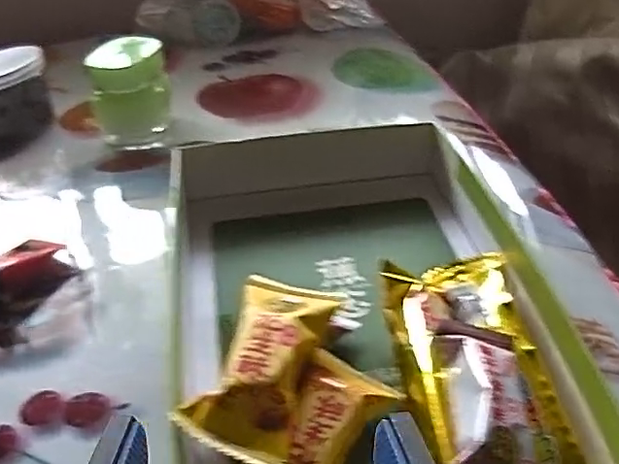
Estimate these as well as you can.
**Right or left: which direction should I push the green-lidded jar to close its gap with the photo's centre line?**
right

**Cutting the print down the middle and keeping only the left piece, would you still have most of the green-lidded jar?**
yes

